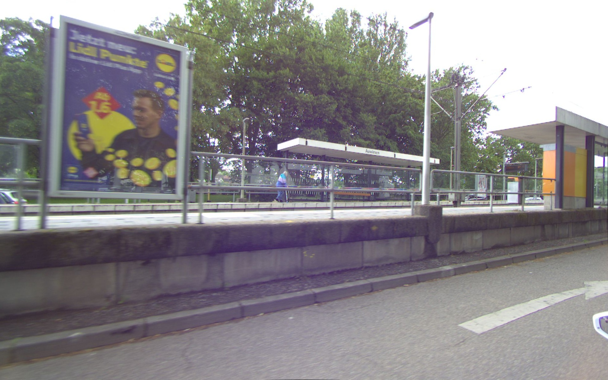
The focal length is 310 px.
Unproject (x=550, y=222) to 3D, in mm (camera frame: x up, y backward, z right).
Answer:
(-842, -8945, 6998)

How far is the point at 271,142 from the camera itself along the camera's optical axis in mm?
27844

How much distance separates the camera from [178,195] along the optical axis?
3992 mm

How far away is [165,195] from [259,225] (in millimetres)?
1230

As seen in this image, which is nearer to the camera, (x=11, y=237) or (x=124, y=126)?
(x=11, y=237)

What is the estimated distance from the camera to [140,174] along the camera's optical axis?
12.1 ft

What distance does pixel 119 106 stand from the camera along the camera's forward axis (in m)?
3.58

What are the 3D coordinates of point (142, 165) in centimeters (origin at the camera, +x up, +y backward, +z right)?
(30, -367, -193)

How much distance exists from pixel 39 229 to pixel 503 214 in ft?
28.0

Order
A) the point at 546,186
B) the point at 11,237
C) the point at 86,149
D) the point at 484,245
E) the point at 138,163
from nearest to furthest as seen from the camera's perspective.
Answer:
the point at 11,237
the point at 86,149
the point at 138,163
the point at 484,245
the point at 546,186

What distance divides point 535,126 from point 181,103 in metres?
10.7

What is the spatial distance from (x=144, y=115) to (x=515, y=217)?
27.1ft

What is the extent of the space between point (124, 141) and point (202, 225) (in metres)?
1.28

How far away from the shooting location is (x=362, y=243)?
5277 mm

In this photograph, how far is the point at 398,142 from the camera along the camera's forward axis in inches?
1358

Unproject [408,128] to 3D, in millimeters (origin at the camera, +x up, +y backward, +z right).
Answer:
(6156, -31391, 10343)

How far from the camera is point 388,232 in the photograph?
5504 millimetres

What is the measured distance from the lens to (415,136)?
109 feet

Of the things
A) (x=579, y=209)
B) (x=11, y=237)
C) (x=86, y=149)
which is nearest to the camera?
(x=11, y=237)

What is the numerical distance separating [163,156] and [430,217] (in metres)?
4.87

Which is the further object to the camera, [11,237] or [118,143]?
[118,143]

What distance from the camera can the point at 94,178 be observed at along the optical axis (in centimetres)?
346

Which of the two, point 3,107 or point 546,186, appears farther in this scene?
point 3,107
